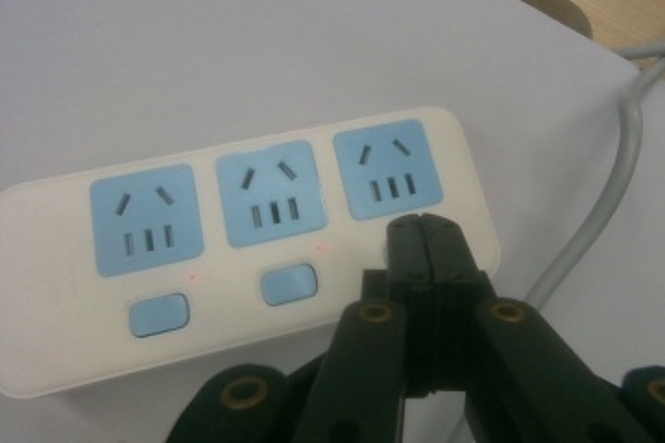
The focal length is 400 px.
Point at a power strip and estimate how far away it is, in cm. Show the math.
Pixel: (176, 257)
Edge pixels: (205, 150), (253, 340)
Span in the image = sqrt((253 - 205)^2 + (340 - 150)^2) = 196 px
Physical span: about 6.8 cm
Depth = focal length * physical span / span in the image = 400 * 6.8 / 196 = 13.9 cm
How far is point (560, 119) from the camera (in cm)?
19.3
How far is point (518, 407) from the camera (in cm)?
5.4
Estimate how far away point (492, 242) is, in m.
0.143
